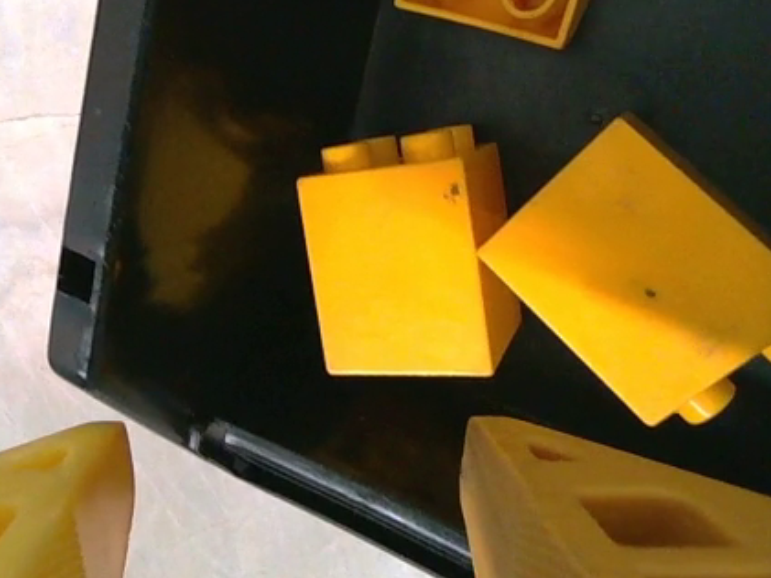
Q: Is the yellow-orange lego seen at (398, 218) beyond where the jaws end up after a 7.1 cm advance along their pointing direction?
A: no
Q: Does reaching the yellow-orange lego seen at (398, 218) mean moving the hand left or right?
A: right
